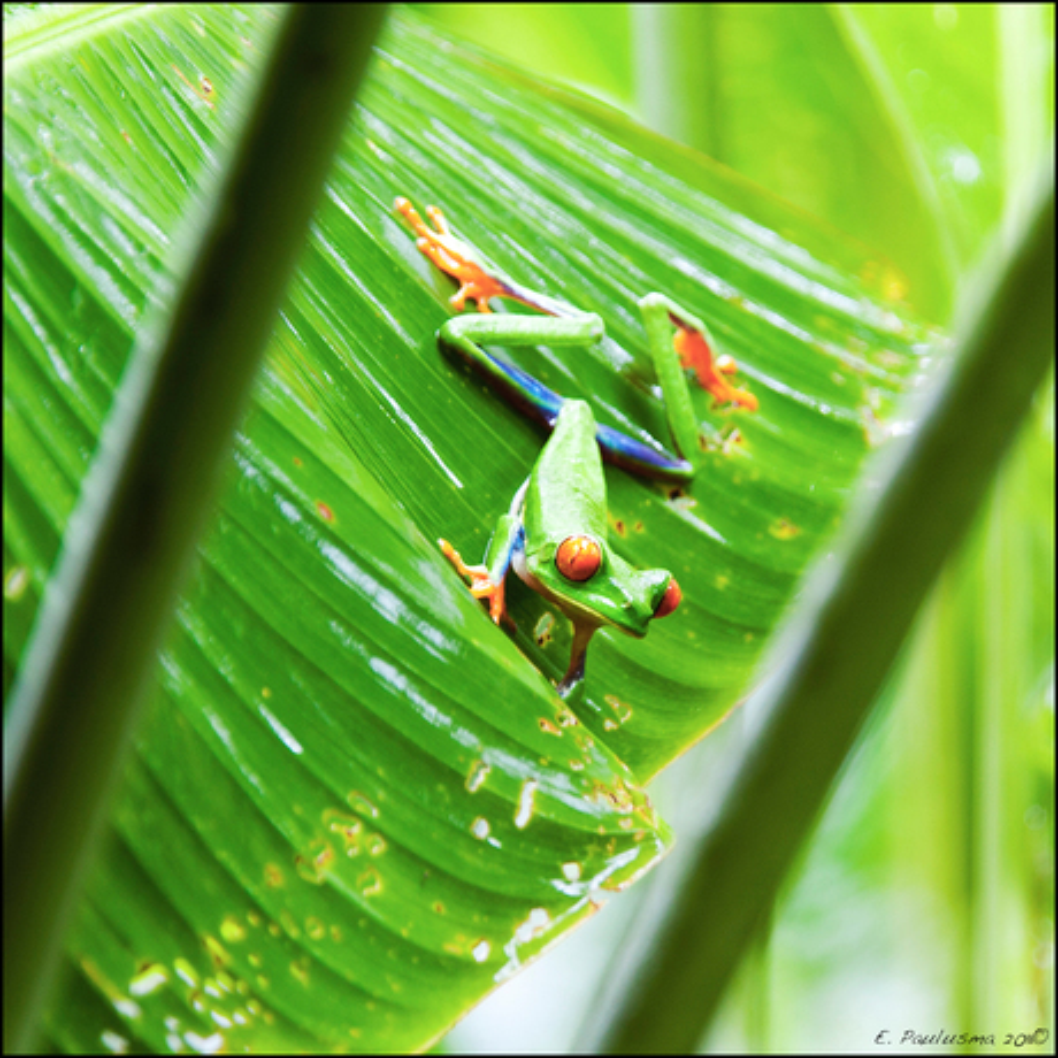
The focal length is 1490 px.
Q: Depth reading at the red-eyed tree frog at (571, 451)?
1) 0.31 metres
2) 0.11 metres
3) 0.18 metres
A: 3)
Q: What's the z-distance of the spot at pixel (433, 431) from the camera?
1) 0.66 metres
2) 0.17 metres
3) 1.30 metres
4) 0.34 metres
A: 2)
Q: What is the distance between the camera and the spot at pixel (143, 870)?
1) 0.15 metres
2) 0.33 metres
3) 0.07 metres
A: 1)
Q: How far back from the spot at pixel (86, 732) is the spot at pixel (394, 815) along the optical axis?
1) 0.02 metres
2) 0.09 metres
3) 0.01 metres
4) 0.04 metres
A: 4)
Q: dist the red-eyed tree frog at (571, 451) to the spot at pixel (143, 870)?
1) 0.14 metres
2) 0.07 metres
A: 2)
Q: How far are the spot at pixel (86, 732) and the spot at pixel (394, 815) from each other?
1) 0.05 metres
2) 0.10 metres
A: 1)
